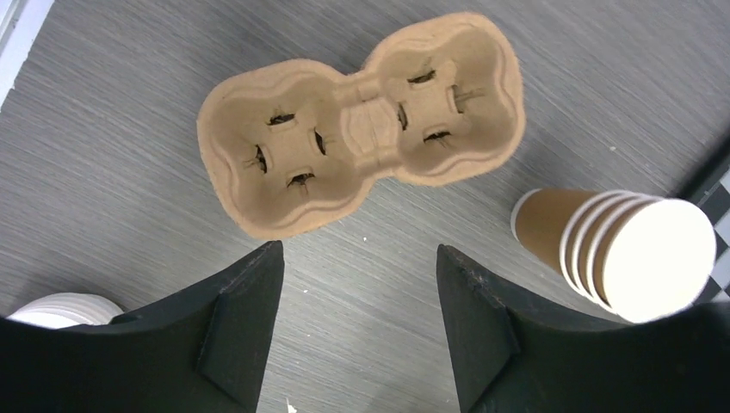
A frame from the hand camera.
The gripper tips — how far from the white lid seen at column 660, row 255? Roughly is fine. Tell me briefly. 22cm.
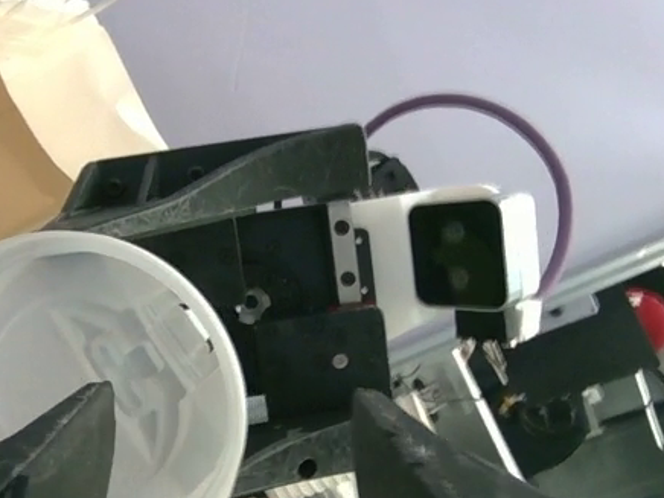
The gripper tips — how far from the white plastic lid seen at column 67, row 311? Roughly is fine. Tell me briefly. 5cm.
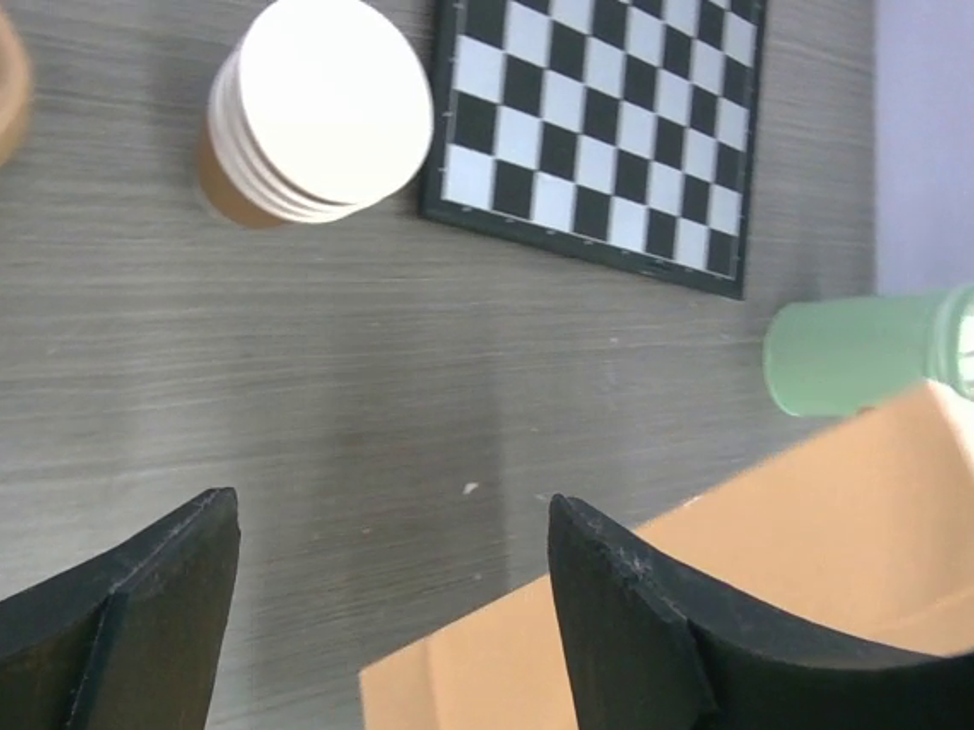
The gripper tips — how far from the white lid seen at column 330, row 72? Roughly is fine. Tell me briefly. 23cm.
